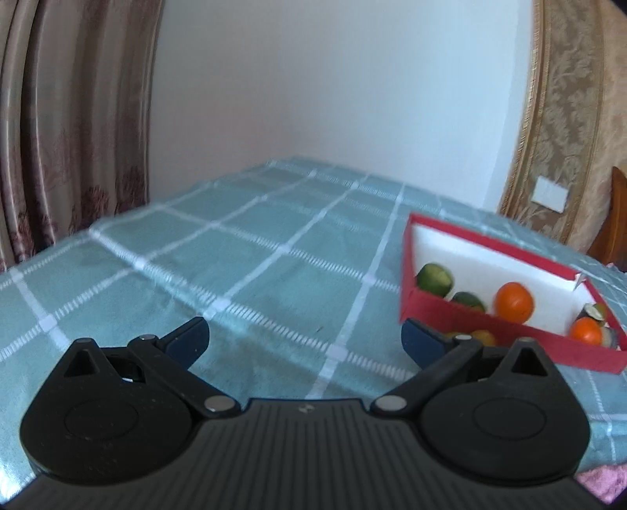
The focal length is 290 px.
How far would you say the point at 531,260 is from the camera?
32.6cm

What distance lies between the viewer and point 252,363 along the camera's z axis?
0.17 metres

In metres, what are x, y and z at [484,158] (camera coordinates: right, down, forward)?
(0.603, -0.303, 0.817)

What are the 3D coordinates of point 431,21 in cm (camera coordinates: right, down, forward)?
(39.6, -71.3, 64.5)

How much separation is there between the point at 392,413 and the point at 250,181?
0.47 meters

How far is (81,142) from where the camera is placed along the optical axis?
64.2cm

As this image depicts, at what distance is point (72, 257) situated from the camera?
0.21 metres

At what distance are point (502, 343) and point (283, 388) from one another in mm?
178

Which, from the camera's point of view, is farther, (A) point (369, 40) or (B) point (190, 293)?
(A) point (369, 40)

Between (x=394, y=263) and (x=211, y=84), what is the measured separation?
0.84 metres

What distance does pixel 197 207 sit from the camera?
0.36m

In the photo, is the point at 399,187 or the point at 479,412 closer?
the point at 479,412

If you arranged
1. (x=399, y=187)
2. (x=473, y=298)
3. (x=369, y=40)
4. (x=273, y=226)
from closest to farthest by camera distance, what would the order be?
(x=473, y=298)
(x=273, y=226)
(x=399, y=187)
(x=369, y=40)

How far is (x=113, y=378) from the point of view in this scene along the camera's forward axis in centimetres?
6.0

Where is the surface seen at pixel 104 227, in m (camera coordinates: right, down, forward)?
(-0.224, -0.024, 0.270)

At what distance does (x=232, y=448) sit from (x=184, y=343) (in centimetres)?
7.4

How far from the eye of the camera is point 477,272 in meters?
0.31

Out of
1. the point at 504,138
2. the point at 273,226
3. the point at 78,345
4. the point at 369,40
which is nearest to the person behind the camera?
the point at 78,345

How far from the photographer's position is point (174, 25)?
0.70 meters

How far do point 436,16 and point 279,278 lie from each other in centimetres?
95.5

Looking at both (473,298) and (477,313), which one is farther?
(473,298)

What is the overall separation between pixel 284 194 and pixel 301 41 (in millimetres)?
614

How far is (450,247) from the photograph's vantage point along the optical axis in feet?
1.16
